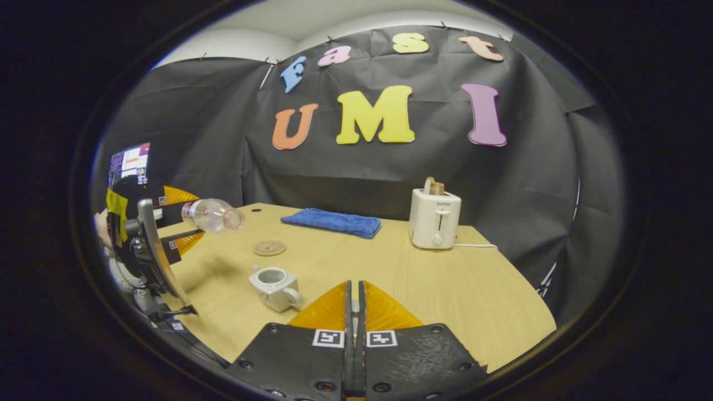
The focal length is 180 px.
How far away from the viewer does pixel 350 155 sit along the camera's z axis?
29.71 inches

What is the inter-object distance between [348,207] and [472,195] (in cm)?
52.5

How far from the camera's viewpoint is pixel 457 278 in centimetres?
30.5

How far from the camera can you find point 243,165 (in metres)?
1.005

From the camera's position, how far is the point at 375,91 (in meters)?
0.648

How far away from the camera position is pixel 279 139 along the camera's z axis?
0.908 metres

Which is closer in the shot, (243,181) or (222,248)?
(222,248)

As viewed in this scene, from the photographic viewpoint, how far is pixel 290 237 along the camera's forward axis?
516 millimetres

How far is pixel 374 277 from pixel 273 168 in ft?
2.897

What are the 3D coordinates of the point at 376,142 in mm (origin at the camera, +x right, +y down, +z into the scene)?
(78, -294, 696)

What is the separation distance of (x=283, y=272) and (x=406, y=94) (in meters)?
0.794

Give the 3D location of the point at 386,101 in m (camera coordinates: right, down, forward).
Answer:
(0.121, -0.503, 0.635)

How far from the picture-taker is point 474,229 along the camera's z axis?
0.596 metres

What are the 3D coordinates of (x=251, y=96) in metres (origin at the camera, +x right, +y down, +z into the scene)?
(-0.814, -0.939, 0.921)

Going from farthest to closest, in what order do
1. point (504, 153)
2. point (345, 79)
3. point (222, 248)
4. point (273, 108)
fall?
1. point (273, 108)
2. point (345, 79)
3. point (504, 153)
4. point (222, 248)

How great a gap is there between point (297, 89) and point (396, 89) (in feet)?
2.150

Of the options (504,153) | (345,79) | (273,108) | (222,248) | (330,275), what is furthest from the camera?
(273,108)

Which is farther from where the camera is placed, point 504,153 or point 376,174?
point 376,174

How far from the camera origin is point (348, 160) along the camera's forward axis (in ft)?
2.485

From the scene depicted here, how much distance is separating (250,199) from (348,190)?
2.397 feet

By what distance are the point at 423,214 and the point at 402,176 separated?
0.266m

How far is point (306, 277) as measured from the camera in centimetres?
32.0

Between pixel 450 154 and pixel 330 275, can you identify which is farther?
pixel 450 154
